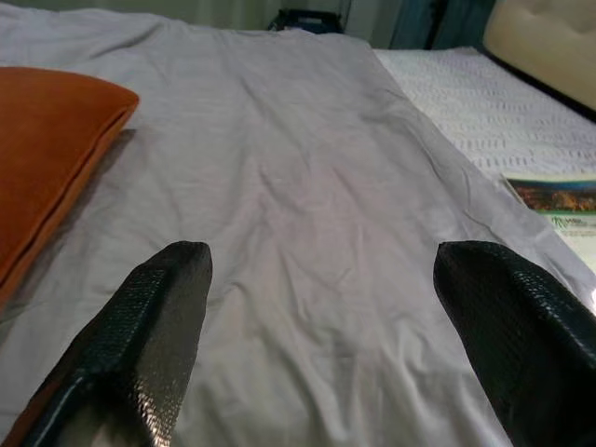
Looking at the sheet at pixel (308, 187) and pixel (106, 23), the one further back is pixel (106, 23).
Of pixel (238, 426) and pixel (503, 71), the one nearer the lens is pixel (238, 426).
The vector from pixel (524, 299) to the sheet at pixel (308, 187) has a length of 19.0 inches.
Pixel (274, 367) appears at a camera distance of 13.5 inches.
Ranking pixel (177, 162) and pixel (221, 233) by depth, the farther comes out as pixel (177, 162).
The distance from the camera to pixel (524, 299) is 2.7 inches.
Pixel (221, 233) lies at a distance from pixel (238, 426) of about 8.4 inches.
